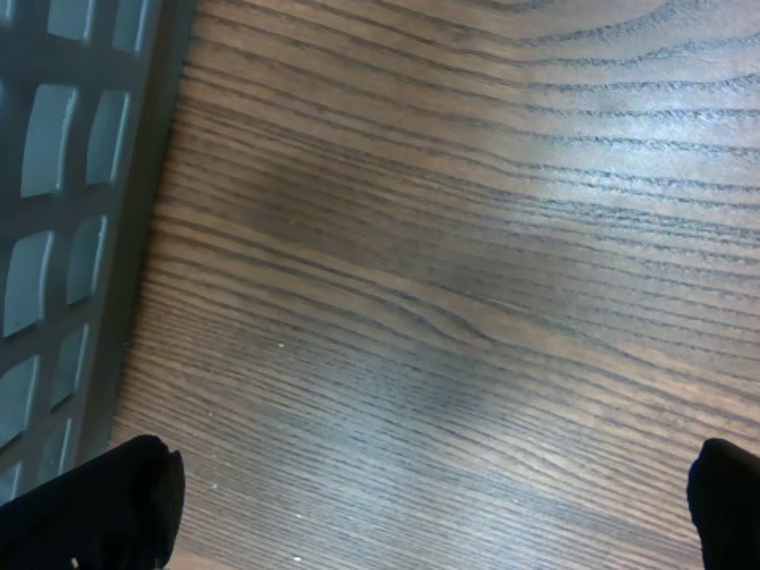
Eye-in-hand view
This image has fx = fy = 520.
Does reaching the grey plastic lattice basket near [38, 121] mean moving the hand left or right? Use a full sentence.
The side of the gripper that the grey plastic lattice basket near [38, 121] is on is the left.
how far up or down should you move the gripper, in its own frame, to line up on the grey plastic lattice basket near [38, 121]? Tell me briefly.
It's 5.6 centimeters up in the gripper's frame.
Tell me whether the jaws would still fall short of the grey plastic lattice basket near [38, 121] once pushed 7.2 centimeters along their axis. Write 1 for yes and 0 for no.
0
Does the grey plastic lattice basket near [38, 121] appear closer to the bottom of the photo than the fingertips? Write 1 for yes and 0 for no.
0.
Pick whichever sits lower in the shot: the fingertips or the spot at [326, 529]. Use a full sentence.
In the shot, the spot at [326, 529] appears lower than the fingertips.
